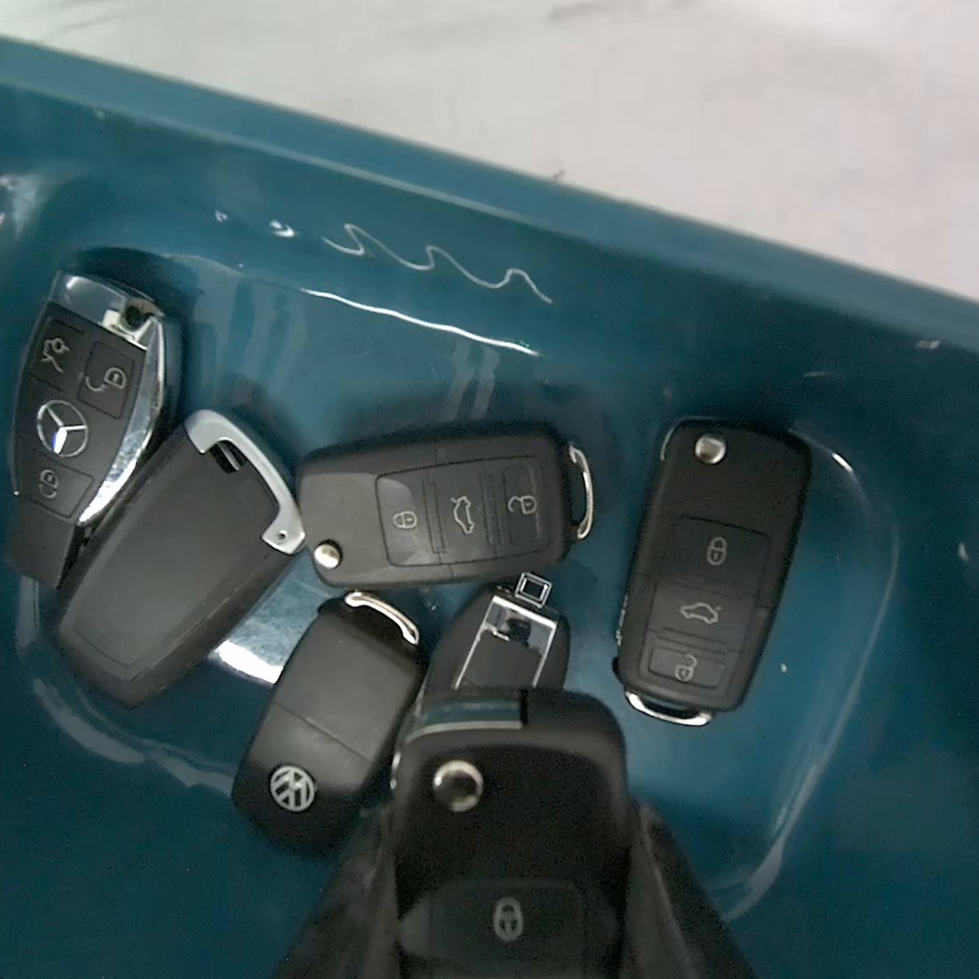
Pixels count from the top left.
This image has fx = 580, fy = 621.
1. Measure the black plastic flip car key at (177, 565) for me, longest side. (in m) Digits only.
0.073
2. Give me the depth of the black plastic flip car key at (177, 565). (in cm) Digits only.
14.3
